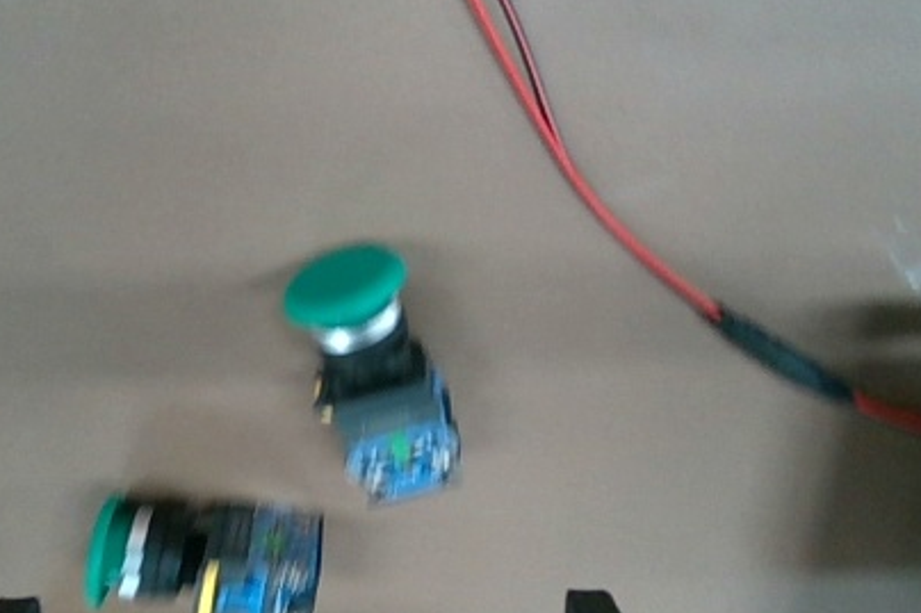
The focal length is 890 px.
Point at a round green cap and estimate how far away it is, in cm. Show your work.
Location: (345, 285)
Edges: (288, 285), (402, 285)
Size in the image = 402 - 288 = 114 px
True size ~ 3.6 cm
Depth = focal length * true size / size in the image = 890 * 3.6 / 114 = 28.1 cm
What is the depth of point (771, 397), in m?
0.305
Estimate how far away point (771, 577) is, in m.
0.338
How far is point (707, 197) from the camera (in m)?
0.276
